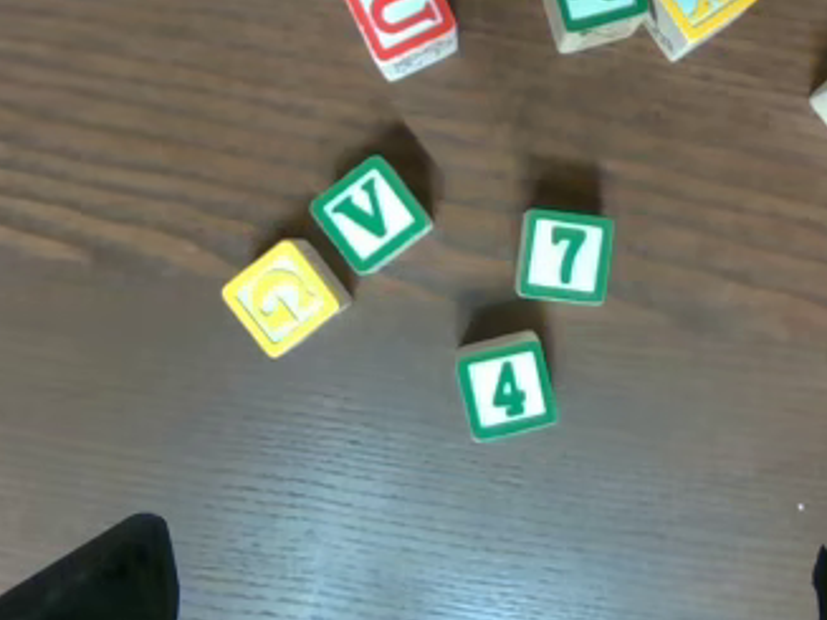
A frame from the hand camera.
[request] Would a gripper entering from the right border of the photo reach the yellow cube at (287,294) sooner than one entering from the left border?
A. no
B. yes
[reply] A. no
[request] Would the left arm have the shorter reach to the yellow cube at (287,294), if arms stood at the photo's left and right edges?
A. yes
B. no
[reply] A. yes
